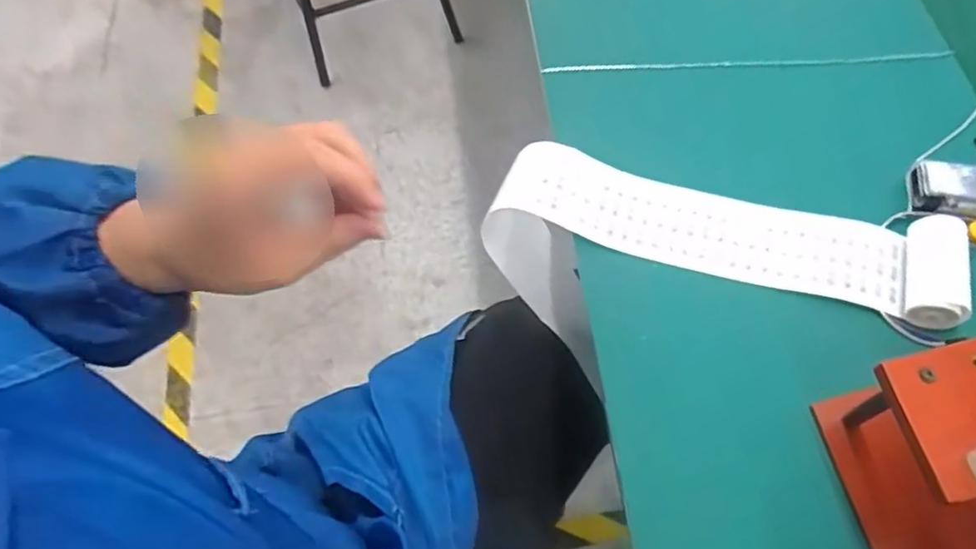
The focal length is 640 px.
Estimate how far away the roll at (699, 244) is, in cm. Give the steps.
Opposite edges: (481, 228), (969, 318)
Physical size ≈ 38.1 cm
Size in the image = sqrt((969 - 481)^2 + (318 - 228)^2) = 496 px
Distance from the camera = focal length * physical size / size in the image = 640 * 38.1 / 496 = 49.2 cm
